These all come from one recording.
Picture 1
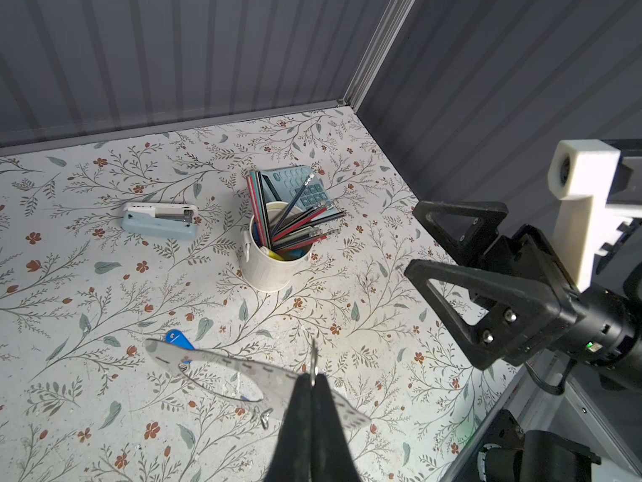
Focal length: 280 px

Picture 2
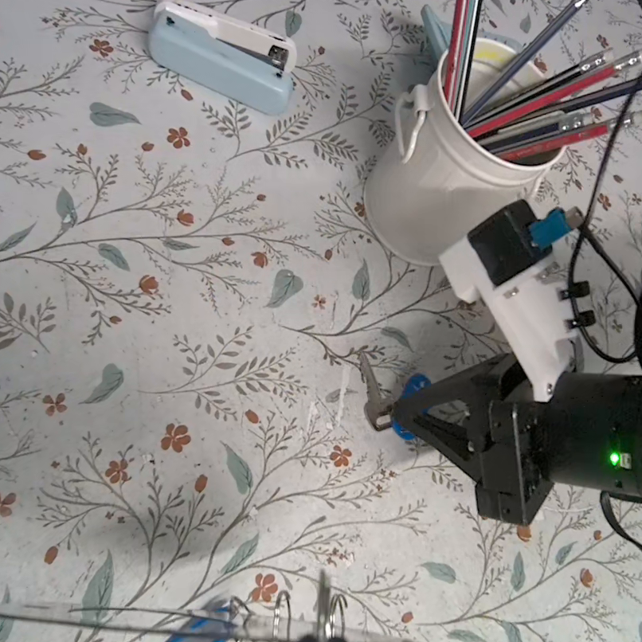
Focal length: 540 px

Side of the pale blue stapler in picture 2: left.
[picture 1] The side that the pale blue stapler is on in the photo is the left.
